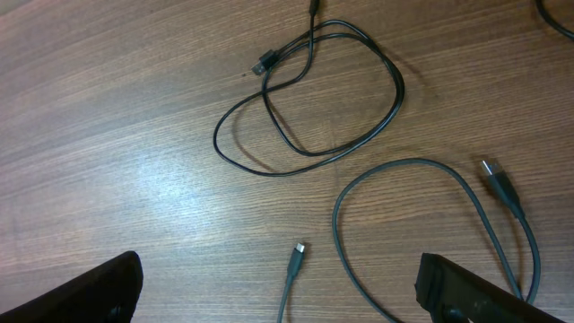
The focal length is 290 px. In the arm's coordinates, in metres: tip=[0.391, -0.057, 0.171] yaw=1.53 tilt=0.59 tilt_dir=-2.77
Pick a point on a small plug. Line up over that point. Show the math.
Small plug: pixel (260, 65)
Spot straight below the gripper: (335, 218)
Error right in the image ≈ -0.073 m
Error up in the image ≈ 0.152 m
Image right, in the arm's axes = (cos(yaw), sin(yaw)) = (cos(1.53), sin(1.53)) = (0.041, 0.999)
Image up, in the arm's axes = (-sin(yaw), cos(yaw)) = (-0.999, 0.041)
Move = error right × image right + error up × image up = -0.073 × (0.041, 0.999) + 0.152 × (-0.999, 0.041) = (-0.155, -0.067) m
New position = tip + move = (0.391, -0.057) + (-0.155, -0.067) = (0.236, -0.124) m
Length of the move = √((-0.155)² + (-0.067)²) = 0.169 m
Lined up before the move (within 0.02 m)? 0.169 ≥ 0.02, so no
